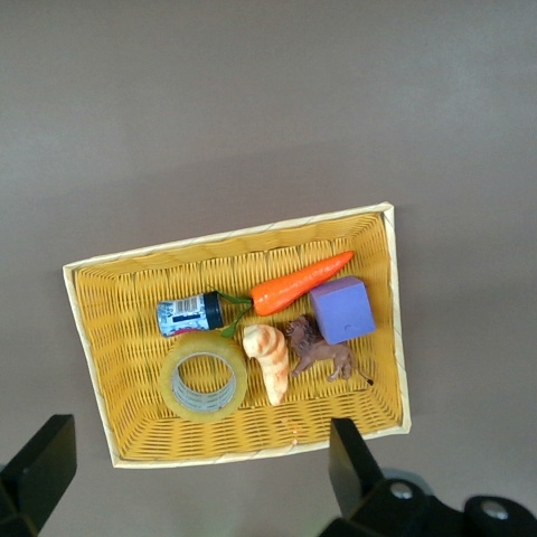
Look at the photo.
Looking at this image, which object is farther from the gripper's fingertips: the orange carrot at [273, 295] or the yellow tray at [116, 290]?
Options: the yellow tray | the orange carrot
the yellow tray
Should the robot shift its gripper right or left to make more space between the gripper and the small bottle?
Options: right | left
right
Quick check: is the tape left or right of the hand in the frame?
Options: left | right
left
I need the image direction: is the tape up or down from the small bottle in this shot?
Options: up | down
down
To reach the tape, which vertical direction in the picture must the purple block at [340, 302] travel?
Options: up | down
down
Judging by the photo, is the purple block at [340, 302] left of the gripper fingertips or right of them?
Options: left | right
right
